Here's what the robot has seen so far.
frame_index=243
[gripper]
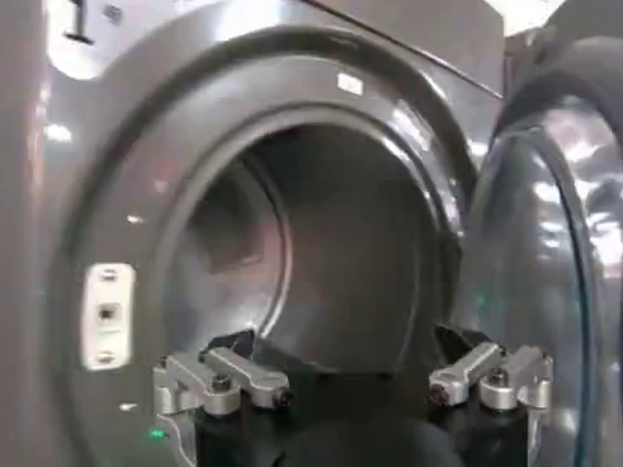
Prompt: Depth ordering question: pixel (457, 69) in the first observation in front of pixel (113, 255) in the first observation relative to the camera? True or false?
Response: false

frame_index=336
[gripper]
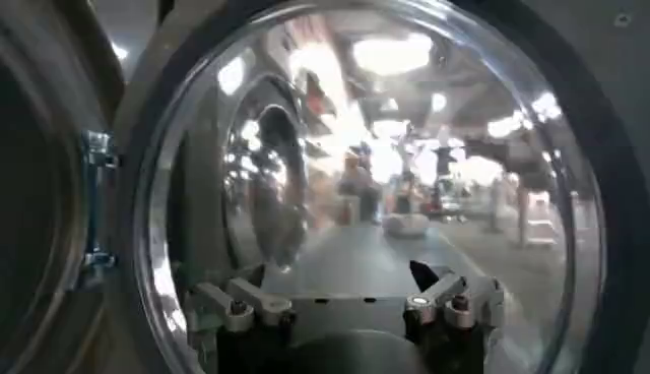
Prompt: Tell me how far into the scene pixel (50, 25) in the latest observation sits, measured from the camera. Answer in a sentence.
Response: From where the picture was taken, pixel (50, 25) in the latest observation is about 315 millimetres away.

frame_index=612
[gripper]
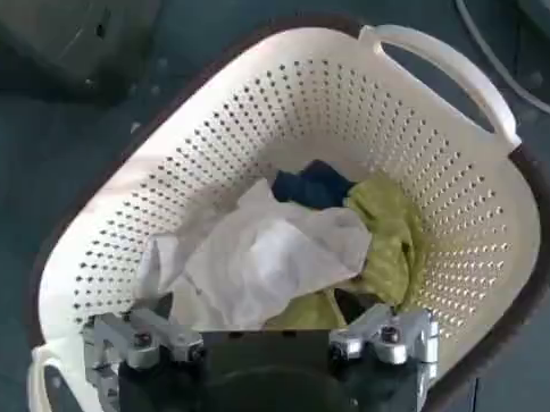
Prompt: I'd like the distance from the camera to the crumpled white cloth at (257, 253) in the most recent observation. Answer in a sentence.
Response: The camera sees the crumpled white cloth at (257, 253) in the most recent observation at a depth of 371 millimetres.

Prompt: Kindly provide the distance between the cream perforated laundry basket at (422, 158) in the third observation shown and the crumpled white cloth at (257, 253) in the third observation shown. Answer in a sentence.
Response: Between the cream perforated laundry basket at (422, 158) in the third observation shown and the crumpled white cloth at (257, 253) in the third observation shown, the distance is 182 millimetres.

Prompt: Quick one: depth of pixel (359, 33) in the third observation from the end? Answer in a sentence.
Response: The z-distance from the camera to pixel (359, 33) in the third observation from the end is 466 millimetres.

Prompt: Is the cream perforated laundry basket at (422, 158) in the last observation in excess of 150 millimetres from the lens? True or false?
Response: true

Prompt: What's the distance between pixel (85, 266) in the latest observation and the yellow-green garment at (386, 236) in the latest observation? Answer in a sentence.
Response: The yellow-green garment at (386, 236) in the latest observation lies at a distance from pixel (85, 266) in the latest observation of about 299 millimetres.

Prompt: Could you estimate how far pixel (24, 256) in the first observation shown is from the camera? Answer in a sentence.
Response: Pixel (24, 256) in the first observation shown sits 298 millimetres from the camera.

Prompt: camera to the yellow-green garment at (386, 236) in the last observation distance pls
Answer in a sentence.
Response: The camera's distance to the yellow-green garment at (386, 236) in the last observation comes out to 375 millimetres.

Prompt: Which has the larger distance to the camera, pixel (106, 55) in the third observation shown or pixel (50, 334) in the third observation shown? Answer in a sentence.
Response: Comparing pixel (50, 334) in the third observation shown and pixel (106, 55) in the third observation shown, the more distant object is pixel (106, 55) in the third observation shown.

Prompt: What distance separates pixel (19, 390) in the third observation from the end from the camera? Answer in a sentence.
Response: In camera coordinates, pixel (19, 390) in the third observation from the end has a depth of 297 millimetres.

